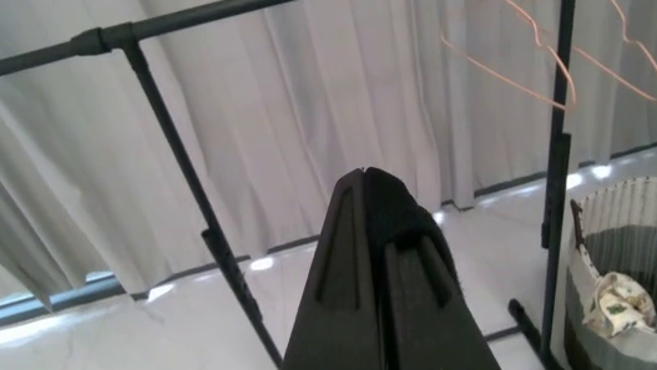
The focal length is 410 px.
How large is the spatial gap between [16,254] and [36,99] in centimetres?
71.5

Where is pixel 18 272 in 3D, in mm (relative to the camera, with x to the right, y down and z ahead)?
(-1276, 360, 1638)

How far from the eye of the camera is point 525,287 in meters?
1.385

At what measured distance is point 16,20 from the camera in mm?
1243

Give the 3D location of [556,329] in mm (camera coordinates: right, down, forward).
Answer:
(691, 438, 1185)

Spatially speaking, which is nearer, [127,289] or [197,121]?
[197,121]

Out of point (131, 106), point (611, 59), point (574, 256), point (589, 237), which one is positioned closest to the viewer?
point (574, 256)

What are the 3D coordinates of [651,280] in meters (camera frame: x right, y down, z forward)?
(0.942, 0.280, 1.139)

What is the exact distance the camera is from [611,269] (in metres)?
1.167

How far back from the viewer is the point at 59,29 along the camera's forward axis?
1.279 m

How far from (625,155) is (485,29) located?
0.991m

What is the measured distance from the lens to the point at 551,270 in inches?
37.31

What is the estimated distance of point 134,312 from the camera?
1.707m

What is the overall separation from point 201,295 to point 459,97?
1321 mm

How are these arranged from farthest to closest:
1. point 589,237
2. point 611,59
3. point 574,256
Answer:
1. point 611,59
2. point 589,237
3. point 574,256

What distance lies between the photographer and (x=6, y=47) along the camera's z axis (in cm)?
126.7

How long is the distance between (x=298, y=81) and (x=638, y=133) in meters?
1.574

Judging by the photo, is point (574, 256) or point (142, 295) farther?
point (142, 295)

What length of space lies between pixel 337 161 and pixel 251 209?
42.2 centimetres

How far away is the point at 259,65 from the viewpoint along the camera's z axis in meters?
1.450

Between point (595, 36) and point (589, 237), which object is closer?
point (589, 237)

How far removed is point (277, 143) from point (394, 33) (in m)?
0.607

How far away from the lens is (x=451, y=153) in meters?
1.659
